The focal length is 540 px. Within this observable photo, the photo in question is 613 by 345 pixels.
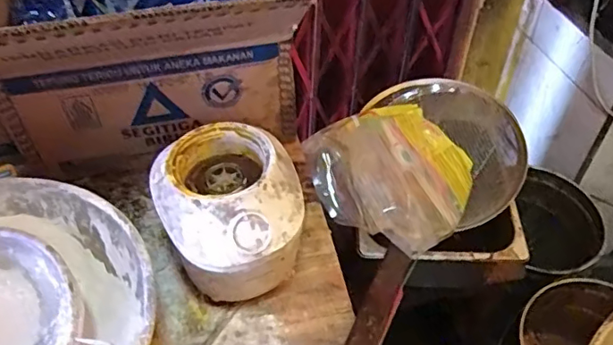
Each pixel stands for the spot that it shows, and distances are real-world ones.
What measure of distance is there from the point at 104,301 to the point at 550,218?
40.75 inches

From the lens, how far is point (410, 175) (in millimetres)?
800

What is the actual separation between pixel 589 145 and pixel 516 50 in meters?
0.303

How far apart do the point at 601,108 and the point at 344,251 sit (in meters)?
0.636

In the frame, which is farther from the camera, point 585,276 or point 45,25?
point 585,276

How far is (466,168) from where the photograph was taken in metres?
0.919

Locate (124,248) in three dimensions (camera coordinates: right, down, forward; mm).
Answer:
(-206, 87, 615)

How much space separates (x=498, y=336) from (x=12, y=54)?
1044 millimetres

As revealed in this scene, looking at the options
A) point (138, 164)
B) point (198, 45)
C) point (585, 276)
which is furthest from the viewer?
point (585, 276)

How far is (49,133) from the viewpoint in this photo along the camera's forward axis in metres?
0.730

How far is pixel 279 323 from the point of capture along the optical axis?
0.649m

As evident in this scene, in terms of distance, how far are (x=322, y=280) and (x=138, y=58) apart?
1.178 feet

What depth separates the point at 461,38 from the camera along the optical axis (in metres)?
1.331

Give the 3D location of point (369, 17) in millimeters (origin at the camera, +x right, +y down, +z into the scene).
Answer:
(148, -365, 1278)

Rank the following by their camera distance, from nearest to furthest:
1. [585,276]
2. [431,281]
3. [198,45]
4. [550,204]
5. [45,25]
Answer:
[45,25]
[198,45]
[431,281]
[585,276]
[550,204]

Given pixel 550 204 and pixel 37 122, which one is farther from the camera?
pixel 550 204

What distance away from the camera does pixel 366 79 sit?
140.4cm

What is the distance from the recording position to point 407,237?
756 millimetres

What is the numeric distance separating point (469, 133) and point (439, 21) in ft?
1.402

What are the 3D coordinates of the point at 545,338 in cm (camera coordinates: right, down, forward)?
(51.2, 35.5, 116.3)

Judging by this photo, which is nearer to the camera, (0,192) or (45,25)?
(45,25)

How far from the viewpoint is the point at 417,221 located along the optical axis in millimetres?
747

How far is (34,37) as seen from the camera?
524 millimetres
